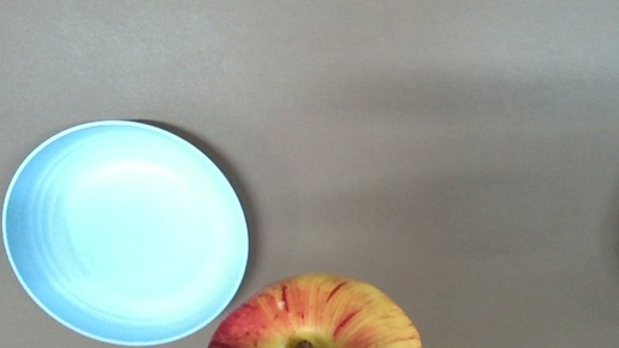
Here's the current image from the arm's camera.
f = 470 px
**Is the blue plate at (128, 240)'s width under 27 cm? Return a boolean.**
True

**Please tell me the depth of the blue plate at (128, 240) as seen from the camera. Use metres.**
Approximately 0.409 m

